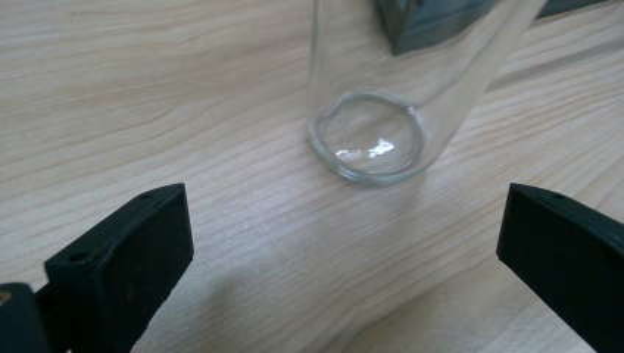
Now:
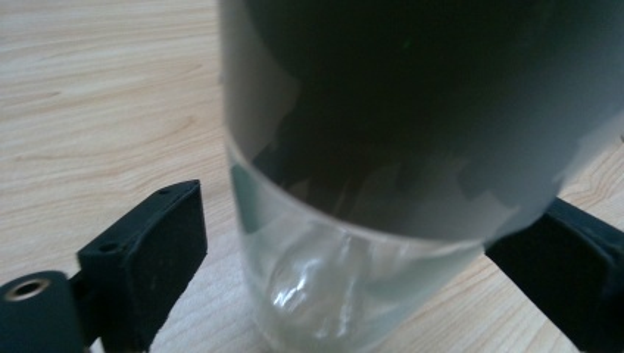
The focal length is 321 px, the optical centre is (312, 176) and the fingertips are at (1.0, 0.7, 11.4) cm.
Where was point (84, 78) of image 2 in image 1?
out of view
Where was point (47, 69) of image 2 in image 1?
out of view
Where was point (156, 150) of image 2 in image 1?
[204, 10]
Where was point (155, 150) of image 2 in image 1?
[202, 10]
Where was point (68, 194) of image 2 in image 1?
[124, 43]
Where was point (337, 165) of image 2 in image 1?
out of view
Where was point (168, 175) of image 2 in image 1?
[218, 31]
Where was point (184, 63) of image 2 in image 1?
out of view
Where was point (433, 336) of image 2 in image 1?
[489, 171]
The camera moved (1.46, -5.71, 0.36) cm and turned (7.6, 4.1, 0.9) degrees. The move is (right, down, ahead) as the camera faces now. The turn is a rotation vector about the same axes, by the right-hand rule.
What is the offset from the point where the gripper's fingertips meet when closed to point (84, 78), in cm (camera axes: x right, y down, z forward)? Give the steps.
Match in image 1: out of view, so can't triangulate
Depth ~ 22.8 cm
Right of the camera ~ -16.4 cm
Down from the camera ~ -7.1 cm
From the fingertips = (right, down, depth) - fingertips = (-16.4, -7.1, 22.8) - (1.0, 0.7, 11.4) = (-17.4, -7.8, 11.4) cm
Would the fingertips close on that exact spot? no
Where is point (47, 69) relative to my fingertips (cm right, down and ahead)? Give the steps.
Match in image 1: out of view, so can't triangulate
Depth ~ 22.9 cm
Right of the camera ~ -19.1 cm
Down from the camera ~ -7.7 cm
From the fingertips = (right, down, depth) - fingertips = (-19.1, -7.7, 22.9) - (1.0, 0.7, 11.4) = (-20.1, -8.4, 11.5) cm
Would the fingertips close on that exact spot? no
